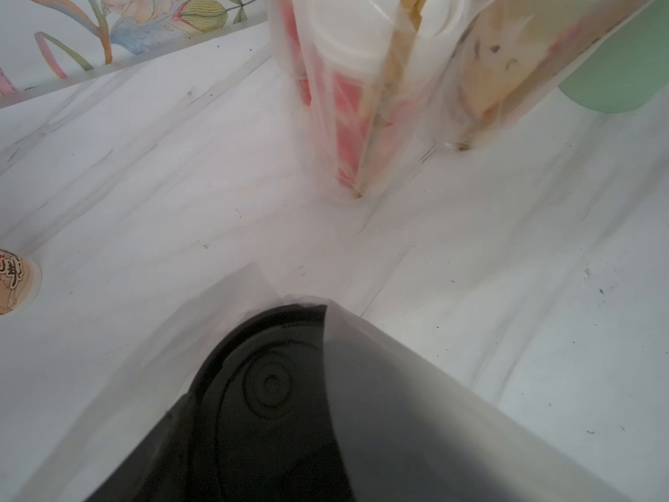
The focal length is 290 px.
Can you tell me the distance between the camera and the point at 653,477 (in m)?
0.253

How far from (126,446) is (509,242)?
39.9 centimetres

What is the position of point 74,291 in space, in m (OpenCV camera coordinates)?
(-0.275, 0.040, 0.285)

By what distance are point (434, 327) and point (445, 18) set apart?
0.734 ft

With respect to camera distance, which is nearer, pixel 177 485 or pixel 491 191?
pixel 177 485

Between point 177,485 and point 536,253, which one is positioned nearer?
point 177,485

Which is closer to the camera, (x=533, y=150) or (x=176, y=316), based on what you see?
(x=176, y=316)

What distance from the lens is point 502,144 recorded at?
0.337 m

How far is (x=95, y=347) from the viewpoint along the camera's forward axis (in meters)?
0.270

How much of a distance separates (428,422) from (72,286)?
1.195 feet

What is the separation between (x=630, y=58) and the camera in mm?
294

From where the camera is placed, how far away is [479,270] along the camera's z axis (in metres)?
0.297

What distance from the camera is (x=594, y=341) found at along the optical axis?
28.0 centimetres

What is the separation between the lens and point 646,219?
0.312 m

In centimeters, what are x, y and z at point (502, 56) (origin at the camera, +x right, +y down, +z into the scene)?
(12.4, -13.6, 22.9)

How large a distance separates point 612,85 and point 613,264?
169mm

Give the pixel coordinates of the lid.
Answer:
[268,398]

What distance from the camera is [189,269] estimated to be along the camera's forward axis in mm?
293
